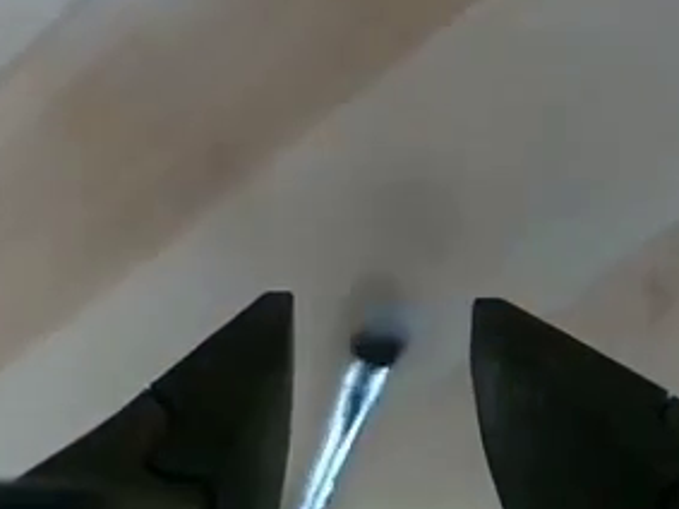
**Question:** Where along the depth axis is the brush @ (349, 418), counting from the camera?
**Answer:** 12.9 cm

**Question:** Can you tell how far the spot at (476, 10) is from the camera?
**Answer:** 10.6 cm

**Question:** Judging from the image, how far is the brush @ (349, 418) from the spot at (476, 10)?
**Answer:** 6.7 cm

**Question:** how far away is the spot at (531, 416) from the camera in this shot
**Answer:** 8.4 cm

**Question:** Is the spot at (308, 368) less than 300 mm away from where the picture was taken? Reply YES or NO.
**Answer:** YES

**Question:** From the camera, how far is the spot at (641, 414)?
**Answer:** 7.2 cm

